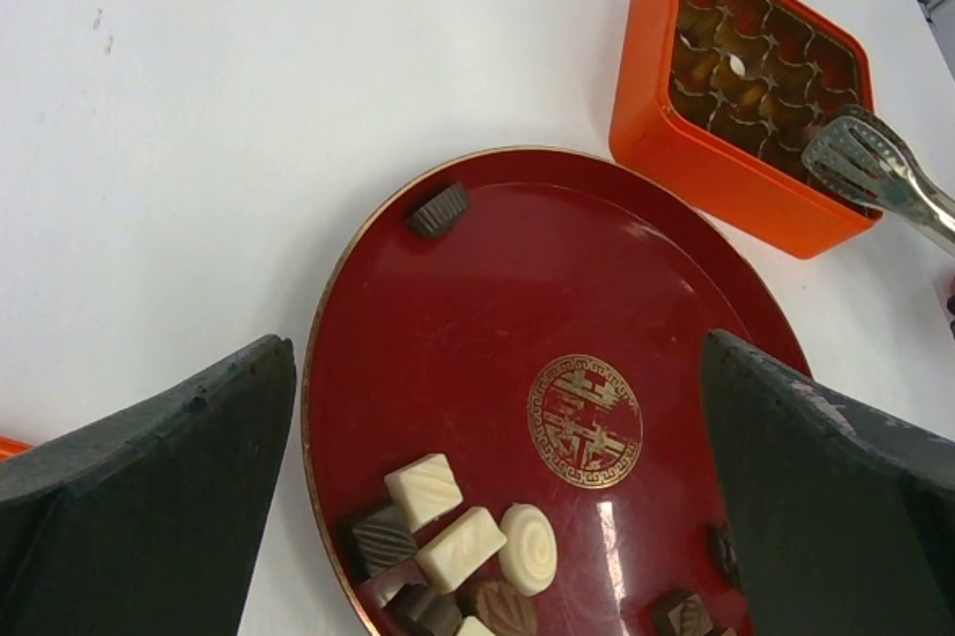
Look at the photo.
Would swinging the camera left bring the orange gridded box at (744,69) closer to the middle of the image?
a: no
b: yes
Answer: a: no
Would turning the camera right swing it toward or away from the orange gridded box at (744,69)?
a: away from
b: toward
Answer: b: toward
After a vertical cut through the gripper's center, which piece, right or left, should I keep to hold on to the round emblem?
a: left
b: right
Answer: b: right
